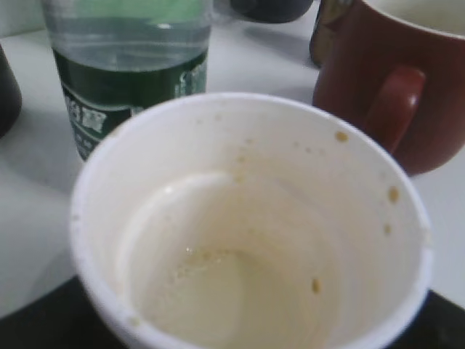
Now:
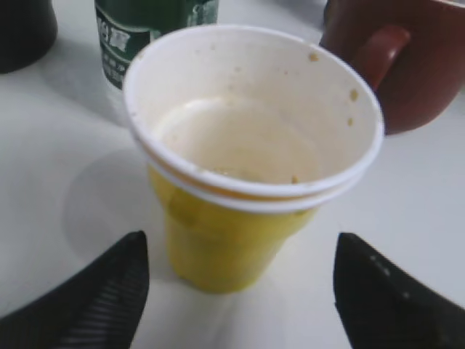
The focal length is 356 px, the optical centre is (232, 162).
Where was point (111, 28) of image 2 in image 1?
[82, 108]
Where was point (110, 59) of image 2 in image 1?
[84, 140]
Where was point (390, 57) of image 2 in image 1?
[410, 105]
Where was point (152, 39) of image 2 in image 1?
[133, 114]
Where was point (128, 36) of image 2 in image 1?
[104, 116]
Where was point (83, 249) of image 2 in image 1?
out of view
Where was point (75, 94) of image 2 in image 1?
[46, 176]
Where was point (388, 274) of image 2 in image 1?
on the gripper
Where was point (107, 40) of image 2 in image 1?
[79, 120]
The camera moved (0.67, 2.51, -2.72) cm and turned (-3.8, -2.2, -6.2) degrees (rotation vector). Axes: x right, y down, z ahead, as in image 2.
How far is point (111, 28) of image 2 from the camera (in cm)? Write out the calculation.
Match in image 1: (82, 108)
Lens distortion: small
Corrected for the turn = (82, 108) rotated by (3.8, 2.2, 6.2) degrees = (104, 69)
Parallax in y = 69 - 28 = 41 px
Pixels from centre = 69 - 162 = -93 px
Depth = (focal length * move down - pixels from centre * move ahead) / parallax = (356 * 2.51 - (-93) * (-2.72)) / 41 = (893.56 - 252.96) / 41 = 640.6 / 41 = 15.6 cm
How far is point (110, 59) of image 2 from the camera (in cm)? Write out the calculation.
Match in image 1: (84, 140)
Lens distortion: small
Corrected for the turn = (84, 140) rotated by (3.8, 2.2, 6.2) degrees = (103, 102)
Parallax in y = 102 - 59 = 43 px
Pixels from centre = 102 - 162 = -60 px
Depth = (focal length * move down - pixels from centre * move ahead) / parallax = (356 * 2.51 - (-60) * (-2.72)) / 43 = (893.56 - 163.2) / 43 = 730.36 / 43 = 17.0 cm
